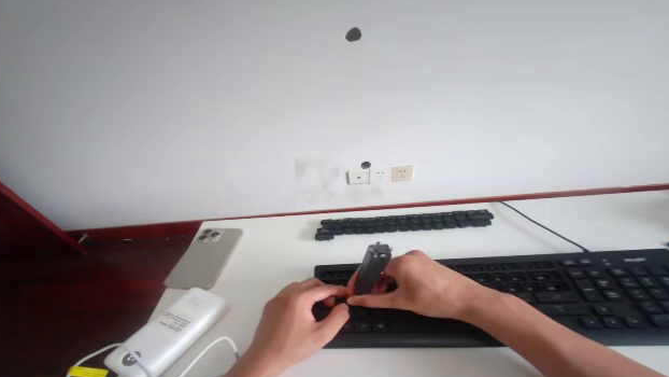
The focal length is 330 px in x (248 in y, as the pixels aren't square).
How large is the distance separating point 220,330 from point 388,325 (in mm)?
208

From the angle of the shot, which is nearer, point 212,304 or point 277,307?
point 277,307

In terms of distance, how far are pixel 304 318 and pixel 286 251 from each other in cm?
20.0

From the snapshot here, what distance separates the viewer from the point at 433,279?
0.312 metres

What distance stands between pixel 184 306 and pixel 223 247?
16.1cm

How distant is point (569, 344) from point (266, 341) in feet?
0.879

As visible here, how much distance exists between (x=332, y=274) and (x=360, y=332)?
0.369ft

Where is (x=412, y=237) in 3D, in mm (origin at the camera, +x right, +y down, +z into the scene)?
(115, 96, 496)

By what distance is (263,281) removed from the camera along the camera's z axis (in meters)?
0.448

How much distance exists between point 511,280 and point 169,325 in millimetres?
420

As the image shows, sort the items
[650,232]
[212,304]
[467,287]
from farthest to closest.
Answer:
[650,232] → [212,304] → [467,287]

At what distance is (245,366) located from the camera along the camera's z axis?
0.915ft

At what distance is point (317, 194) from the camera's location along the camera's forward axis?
1534 mm

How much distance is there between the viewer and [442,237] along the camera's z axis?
491 mm

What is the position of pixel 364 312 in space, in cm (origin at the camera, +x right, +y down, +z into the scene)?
(3.5, 18.4, 35.4)

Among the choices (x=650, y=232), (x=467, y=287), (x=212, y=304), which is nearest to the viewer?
(x=467, y=287)

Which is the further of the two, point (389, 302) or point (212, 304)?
point (212, 304)

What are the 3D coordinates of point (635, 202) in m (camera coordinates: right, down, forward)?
(0.447, 0.032, 0.534)

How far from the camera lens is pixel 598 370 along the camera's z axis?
9.34 inches

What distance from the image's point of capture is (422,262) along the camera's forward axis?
330 mm

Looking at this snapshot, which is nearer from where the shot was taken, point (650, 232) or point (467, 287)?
point (467, 287)

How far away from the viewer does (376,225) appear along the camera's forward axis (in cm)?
53.3

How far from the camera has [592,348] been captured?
260 mm
